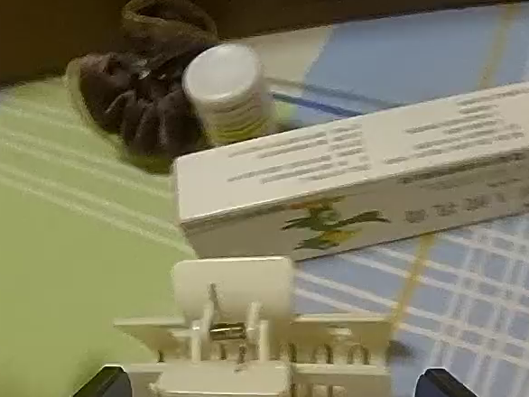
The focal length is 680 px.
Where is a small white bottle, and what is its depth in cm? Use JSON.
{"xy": [227, 90], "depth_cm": 20.9}
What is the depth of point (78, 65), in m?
0.236
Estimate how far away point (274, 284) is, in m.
0.170
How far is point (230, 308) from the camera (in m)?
0.172
